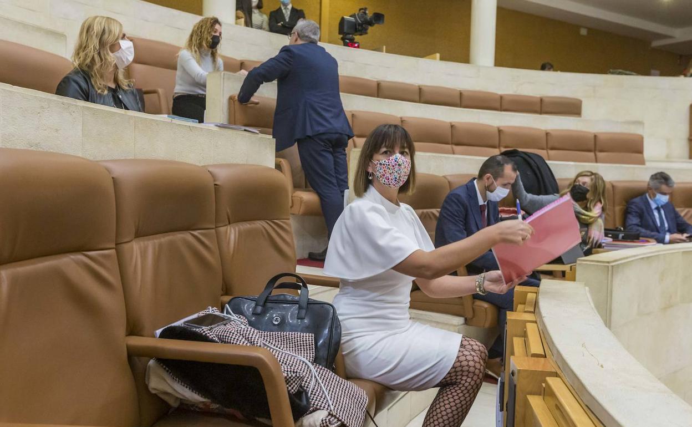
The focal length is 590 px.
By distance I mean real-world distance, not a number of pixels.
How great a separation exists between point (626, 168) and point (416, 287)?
2816mm

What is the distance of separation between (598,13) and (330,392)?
1121cm

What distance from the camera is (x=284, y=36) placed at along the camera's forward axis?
6078mm

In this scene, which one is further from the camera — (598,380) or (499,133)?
(499,133)

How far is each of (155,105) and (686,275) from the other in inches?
116

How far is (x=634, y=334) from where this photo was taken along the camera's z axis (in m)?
2.38

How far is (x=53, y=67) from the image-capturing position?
257 centimetres

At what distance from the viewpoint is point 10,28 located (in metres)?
3.01

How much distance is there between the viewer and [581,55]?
38.8 feet

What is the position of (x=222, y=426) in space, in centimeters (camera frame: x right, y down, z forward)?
(-24, 42, 115)

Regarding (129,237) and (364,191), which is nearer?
(129,237)

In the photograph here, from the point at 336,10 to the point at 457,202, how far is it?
771 centimetres

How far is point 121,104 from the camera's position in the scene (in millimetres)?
2244

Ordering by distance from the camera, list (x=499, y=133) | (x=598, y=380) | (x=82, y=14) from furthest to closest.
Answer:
(x=499, y=133) → (x=82, y=14) → (x=598, y=380)

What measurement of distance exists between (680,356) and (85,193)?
2.81 metres

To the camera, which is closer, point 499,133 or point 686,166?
point 499,133

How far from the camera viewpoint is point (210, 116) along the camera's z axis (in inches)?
131

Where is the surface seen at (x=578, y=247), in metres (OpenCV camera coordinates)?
(1.21, 0.18, 3.09)

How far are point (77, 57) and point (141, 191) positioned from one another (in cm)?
108

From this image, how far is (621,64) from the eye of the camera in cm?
1213

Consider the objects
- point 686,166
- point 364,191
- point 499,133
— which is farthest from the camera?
point 686,166

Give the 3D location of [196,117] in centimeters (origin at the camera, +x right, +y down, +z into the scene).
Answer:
(-88, -57, 350)

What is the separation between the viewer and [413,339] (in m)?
1.56
